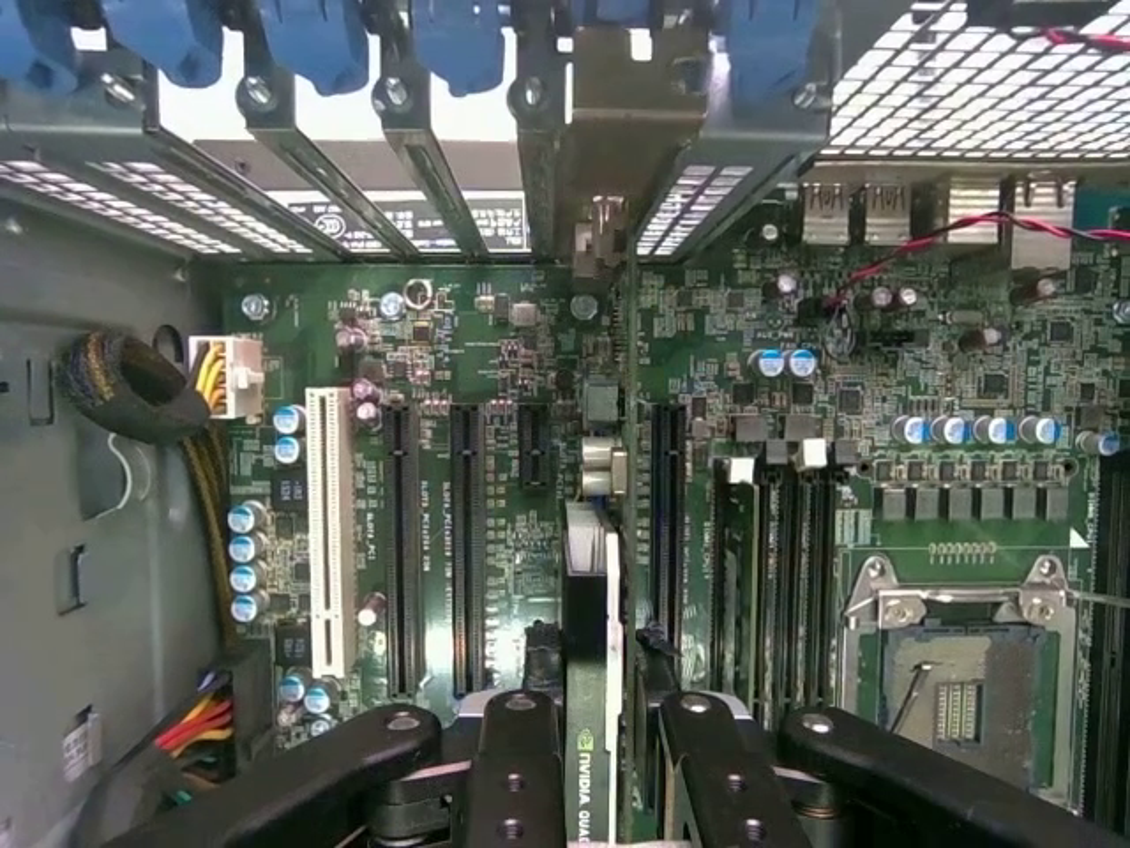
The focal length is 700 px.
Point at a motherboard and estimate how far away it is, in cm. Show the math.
Position in the image: (821, 484)
Endpoints: (232, 558), (1098, 519)
Apparent size = √((1098 − 232)² + (558 − 519)²) = 867 px
Actual size ≈ 27.1 cm
Distance = focal length × actual size ÷ apparent size = 700 × 27.1 ÷ 867 = 21.9 cm
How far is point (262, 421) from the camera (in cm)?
21.1
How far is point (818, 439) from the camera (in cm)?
19.9
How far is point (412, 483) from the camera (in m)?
0.21
